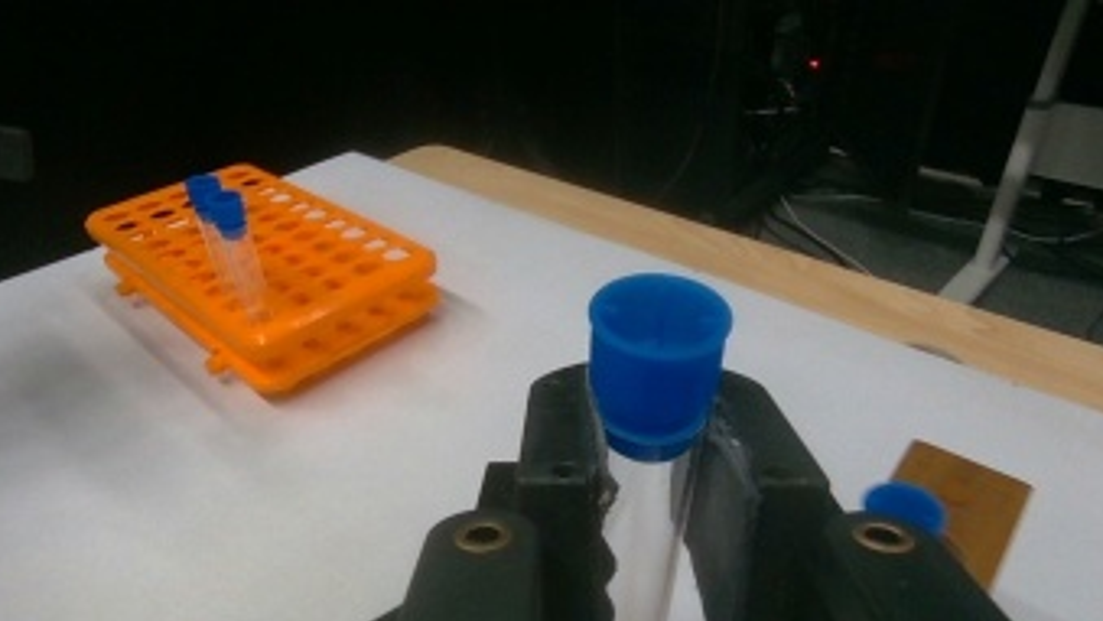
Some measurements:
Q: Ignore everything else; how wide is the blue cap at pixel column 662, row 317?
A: Just about 13 mm.
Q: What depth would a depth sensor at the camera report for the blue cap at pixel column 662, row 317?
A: It's roughly 70 mm from the lens.
